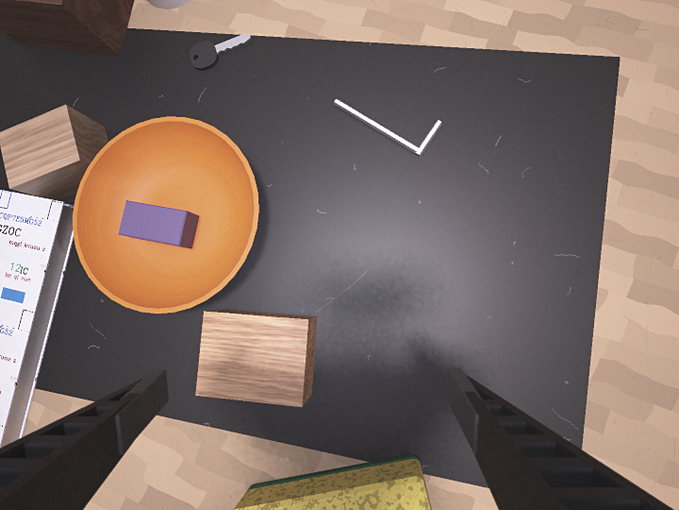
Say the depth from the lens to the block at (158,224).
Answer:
24.4 centimeters
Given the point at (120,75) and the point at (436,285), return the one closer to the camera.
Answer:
The point at (436,285)
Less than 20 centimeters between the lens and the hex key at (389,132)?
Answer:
No
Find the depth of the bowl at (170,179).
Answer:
26.7 centimeters
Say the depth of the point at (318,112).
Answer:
26.2 centimeters
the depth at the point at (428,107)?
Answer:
25.2 centimeters
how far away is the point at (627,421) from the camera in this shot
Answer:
21.9 centimeters
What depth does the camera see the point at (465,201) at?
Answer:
24.3 centimeters
